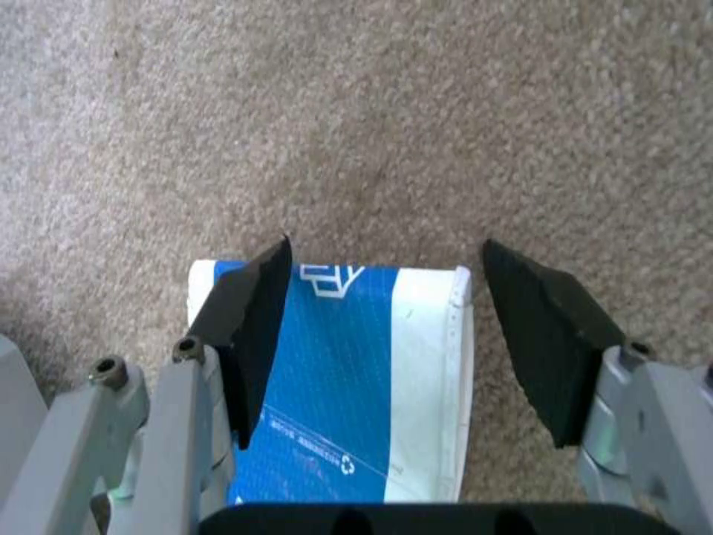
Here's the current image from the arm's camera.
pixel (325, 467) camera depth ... 144 millimetres
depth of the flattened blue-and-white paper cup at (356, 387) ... 135 millimetres
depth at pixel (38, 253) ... 241 millimetres
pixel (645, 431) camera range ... 66 millimetres
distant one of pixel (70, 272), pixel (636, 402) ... Pixel (70, 272)
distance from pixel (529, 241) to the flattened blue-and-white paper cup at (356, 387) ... 73 millimetres
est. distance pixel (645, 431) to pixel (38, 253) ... 322 millimetres
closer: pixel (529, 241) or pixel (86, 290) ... Pixel (529, 241)
